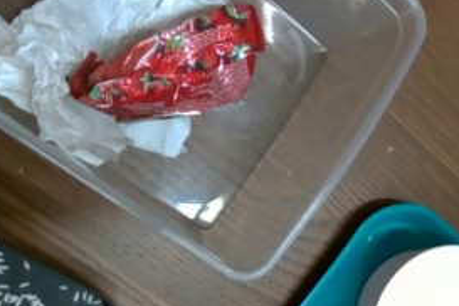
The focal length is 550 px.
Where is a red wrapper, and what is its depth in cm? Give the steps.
Location: (180, 73)
Edge pixels: (83, 102), (265, 41)
Size in pixels = √((265 - 83)² + (102 - 41)²) = 192 px
Real size ≈ 11.4 cm
Depth = focal length × real size / size in pixels = 550 × 11.4 / 192 = 32.7 cm
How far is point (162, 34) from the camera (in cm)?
30.6
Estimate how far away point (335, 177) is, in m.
0.297
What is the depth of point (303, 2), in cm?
36.1
